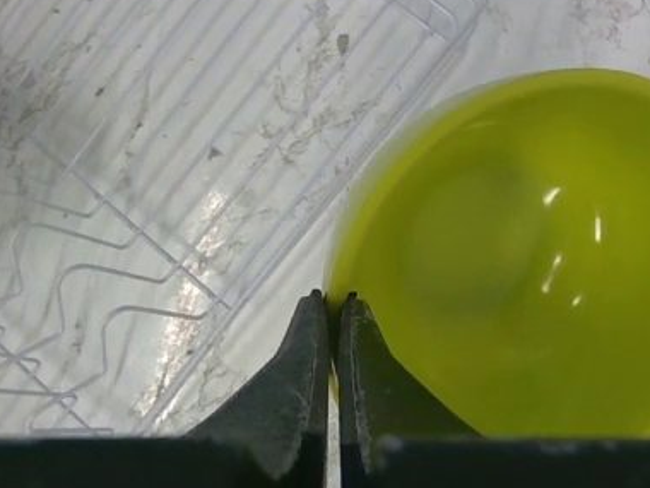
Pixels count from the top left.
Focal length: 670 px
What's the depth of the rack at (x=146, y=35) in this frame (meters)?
0.411 meters.
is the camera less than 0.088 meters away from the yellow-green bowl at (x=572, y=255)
No.
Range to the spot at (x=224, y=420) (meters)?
0.086 meters.
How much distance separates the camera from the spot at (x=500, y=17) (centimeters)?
37.5 centimeters.
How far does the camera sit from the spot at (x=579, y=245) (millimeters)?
198 millimeters.
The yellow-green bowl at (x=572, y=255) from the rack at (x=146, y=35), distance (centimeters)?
31.1 centimeters.
